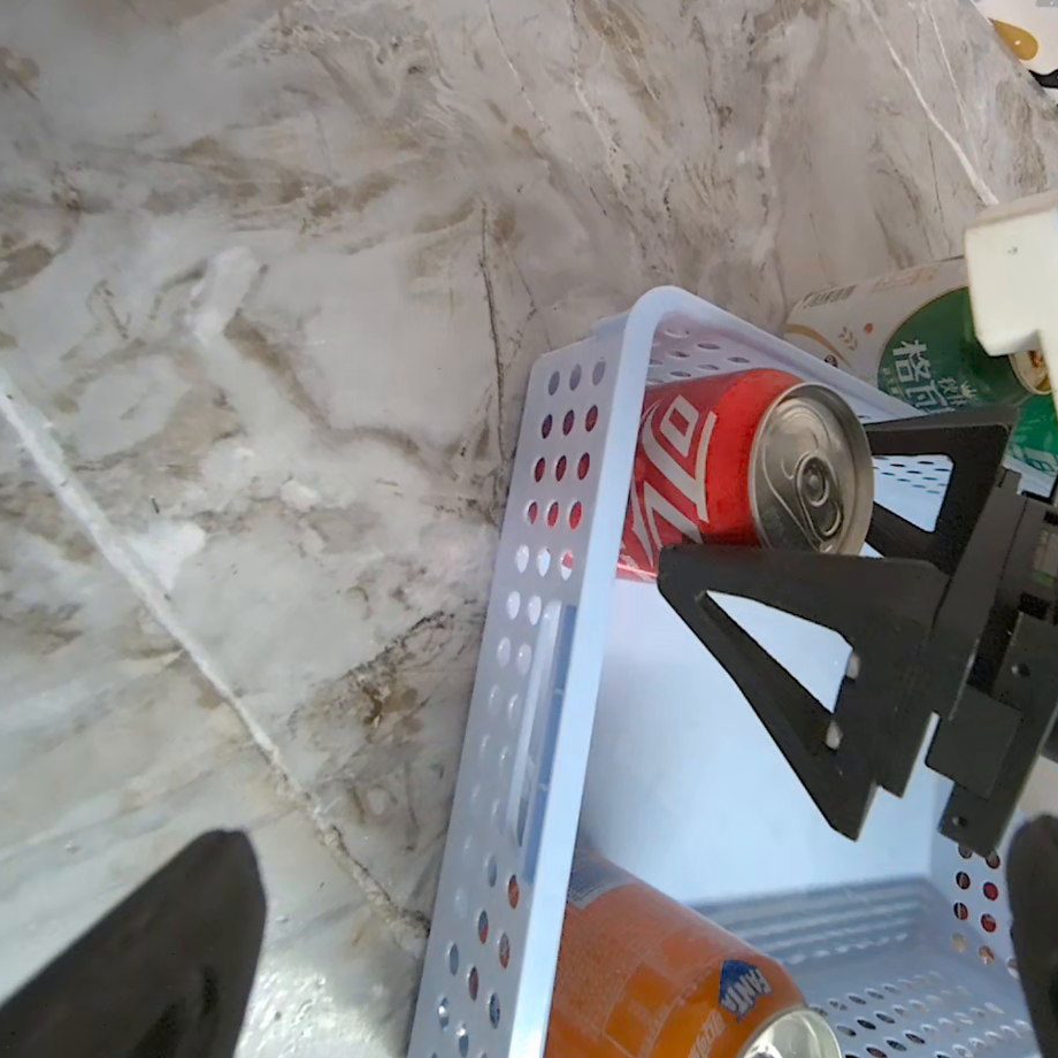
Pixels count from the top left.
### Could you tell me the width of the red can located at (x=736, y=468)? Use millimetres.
Roughly 47 millimetres.

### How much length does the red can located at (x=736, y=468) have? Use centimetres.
I'd say 7.2 centimetres.

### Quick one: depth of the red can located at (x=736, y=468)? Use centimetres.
The depth is 20.9 centimetres.

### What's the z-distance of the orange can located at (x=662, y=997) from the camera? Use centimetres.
Maybe 21.1 centimetres.

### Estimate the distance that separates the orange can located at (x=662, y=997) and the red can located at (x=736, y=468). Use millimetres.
My estimate is 136 millimetres.

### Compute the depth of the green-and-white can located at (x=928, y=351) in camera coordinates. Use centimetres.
Roughly 31.9 centimetres.

